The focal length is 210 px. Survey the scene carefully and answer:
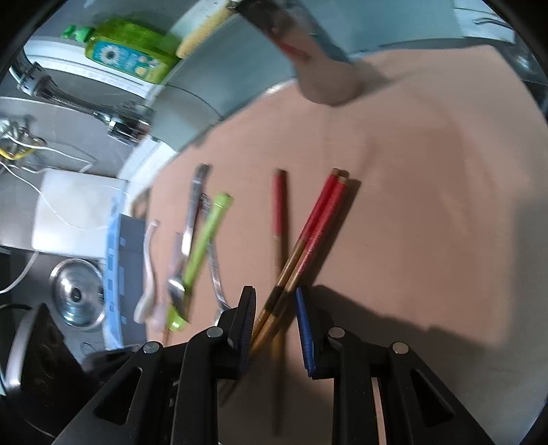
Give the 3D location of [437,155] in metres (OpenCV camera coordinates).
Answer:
(0.093, -0.047, 0.087)

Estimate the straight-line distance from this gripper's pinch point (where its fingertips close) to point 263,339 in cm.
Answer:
3.6

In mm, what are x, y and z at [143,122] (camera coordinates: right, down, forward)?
(-144, -126, 173)

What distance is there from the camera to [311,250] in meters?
0.123

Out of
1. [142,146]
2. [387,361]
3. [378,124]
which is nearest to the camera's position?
[387,361]

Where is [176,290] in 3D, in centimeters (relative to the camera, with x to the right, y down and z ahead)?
(-10.8, 5.8, 20.8)

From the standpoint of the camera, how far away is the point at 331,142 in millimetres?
132

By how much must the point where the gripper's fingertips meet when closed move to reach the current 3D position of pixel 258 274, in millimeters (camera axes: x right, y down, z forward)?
(-14, -9, 28)

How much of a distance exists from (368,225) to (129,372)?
0.133m

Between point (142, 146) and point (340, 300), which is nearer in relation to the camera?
point (340, 300)

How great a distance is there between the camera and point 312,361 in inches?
2.66

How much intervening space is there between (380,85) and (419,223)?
0.104m

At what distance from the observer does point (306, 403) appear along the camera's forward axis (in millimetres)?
117

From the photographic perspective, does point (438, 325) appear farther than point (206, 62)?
No

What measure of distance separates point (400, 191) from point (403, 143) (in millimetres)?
32

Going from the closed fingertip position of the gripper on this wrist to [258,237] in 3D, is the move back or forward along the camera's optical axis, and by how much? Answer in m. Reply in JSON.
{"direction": "forward", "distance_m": 0.032}

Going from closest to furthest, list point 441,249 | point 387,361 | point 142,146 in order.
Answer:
point 387,361
point 441,249
point 142,146

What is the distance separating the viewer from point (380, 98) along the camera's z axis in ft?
0.362

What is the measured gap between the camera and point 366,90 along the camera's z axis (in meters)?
0.117

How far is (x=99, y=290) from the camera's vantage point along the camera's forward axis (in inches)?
25.88

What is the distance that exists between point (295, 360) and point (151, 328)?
0.295 meters

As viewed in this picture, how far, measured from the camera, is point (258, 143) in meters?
0.175

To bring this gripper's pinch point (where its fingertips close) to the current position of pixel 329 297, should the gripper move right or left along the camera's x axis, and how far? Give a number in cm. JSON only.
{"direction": "right", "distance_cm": 3.2}

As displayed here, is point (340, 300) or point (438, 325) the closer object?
point (438, 325)

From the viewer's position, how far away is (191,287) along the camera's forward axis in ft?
0.692

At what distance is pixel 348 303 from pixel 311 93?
0.141 m

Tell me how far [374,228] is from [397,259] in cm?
2.2
